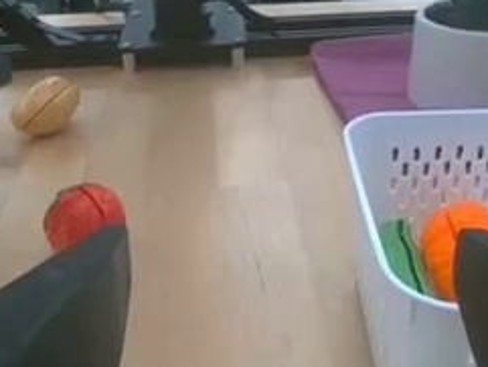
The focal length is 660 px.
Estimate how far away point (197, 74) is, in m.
0.639
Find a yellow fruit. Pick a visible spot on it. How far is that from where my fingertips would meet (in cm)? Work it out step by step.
Where the fingertips would meet: at (300, 268), depth ≈ 10.9 cm
Yellow fruit: at (43, 112), depth ≈ 51.0 cm
Forward = object depth − fingertip depth = 51.0 − 10.9 = 40.1 cm
Right of the fingertips ≈ -16.0 cm
Down from the fingertips ≈ -5.3 cm
Distance = √(forward² + right² + down²) = √(40.1² + (-16.0)² + (-5.3)²) = 43.5 cm
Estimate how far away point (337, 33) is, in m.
0.678
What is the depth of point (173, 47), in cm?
64.0
